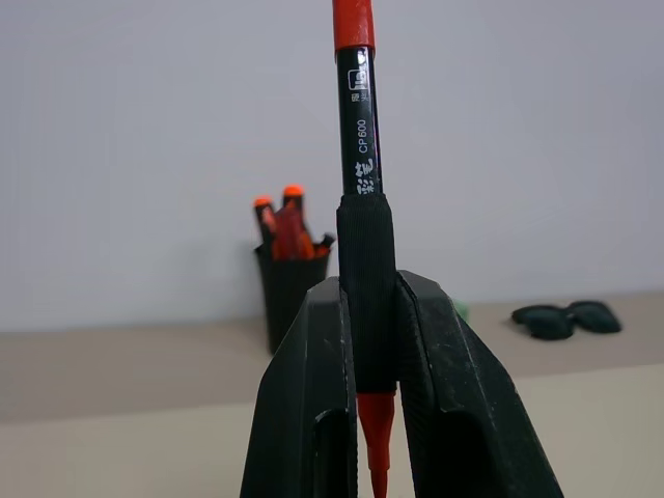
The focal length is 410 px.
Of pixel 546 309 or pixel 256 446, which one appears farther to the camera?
pixel 546 309

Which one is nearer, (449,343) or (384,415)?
(449,343)

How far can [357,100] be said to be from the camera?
10.2 centimetres

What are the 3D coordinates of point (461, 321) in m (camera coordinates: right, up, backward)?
(0.024, -0.013, -0.076)

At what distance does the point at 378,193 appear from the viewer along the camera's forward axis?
0.099 m

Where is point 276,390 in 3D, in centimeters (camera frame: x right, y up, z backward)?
(-0.9, -2.2, -6.3)

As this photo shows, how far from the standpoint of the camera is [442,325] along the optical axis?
2.84 inches

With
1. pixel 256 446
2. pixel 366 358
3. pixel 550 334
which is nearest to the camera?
pixel 256 446

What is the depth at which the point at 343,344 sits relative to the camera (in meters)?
0.068

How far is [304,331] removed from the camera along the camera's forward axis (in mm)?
72

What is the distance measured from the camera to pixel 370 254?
0.094 m

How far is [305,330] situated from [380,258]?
30mm

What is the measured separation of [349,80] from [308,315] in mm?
61

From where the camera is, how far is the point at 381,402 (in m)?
0.091

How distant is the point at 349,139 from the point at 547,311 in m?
0.500

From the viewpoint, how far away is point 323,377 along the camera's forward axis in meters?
0.063

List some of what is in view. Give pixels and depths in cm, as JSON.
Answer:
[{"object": "red-capped marker", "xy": [357, 136], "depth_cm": 10.1}]
